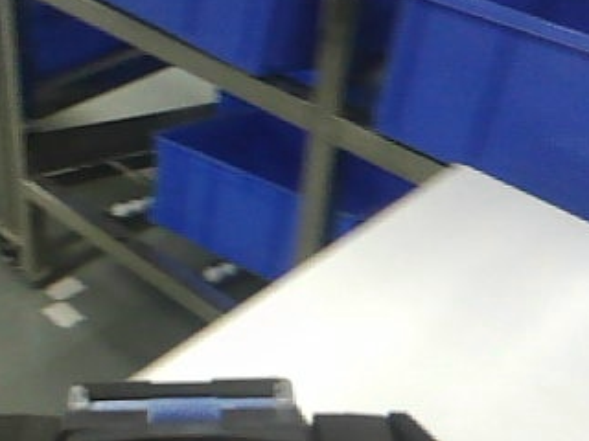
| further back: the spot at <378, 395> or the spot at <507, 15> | the spot at <507, 15> |
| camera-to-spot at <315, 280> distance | 29.0 in |
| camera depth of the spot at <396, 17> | 44.2 in |
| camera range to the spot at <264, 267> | 57.6 in |
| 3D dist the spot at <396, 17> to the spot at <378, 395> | 23.9 in |
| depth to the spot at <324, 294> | 28.5 in |
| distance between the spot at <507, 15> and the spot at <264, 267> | 26.3 in |
